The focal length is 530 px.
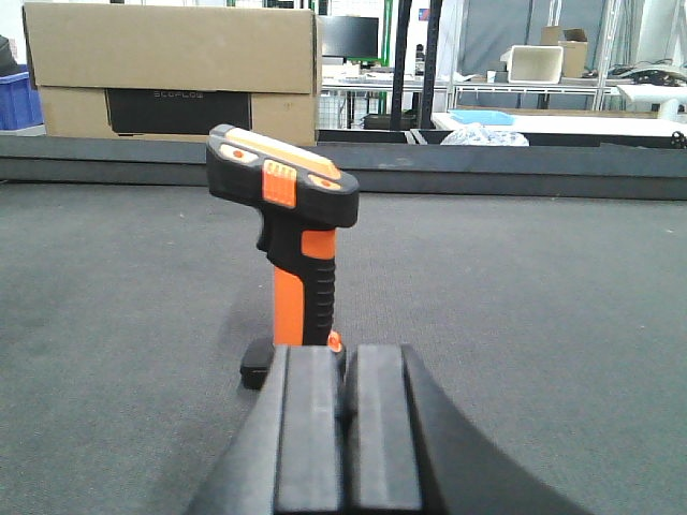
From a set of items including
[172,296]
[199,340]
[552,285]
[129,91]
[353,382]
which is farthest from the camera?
[129,91]

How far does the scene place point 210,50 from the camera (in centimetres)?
89.7

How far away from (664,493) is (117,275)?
519 mm

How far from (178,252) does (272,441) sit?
59.2cm

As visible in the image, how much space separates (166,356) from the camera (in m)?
0.428

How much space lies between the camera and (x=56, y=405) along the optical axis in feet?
1.209

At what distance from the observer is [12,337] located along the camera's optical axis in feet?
1.481

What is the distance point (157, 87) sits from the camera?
0.914 m

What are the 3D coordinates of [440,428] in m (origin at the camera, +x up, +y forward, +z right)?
(-0.030, 0.086, 0.015)

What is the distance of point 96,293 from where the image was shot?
0.535 metres

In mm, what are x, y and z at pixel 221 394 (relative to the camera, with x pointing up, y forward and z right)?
(-111, 385, -90)

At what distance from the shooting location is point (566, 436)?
0.352 metres

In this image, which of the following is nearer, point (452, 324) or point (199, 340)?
point (199, 340)

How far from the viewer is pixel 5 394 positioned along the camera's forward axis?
379mm

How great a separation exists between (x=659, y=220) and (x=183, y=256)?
679 mm

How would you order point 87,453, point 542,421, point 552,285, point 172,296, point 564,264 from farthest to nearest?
1. point 564,264
2. point 552,285
3. point 172,296
4. point 542,421
5. point 87,453

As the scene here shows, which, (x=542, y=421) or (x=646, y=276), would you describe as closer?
(x=542, y=421)

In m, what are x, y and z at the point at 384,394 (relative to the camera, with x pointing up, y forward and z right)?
(-0.028, 0.098, 0.007)

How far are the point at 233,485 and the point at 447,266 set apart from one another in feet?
1.843

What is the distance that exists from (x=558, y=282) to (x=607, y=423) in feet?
0.782

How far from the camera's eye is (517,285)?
1.877 ft

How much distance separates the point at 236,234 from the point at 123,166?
354mm

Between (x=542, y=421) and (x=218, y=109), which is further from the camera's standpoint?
(x=218, y=109)
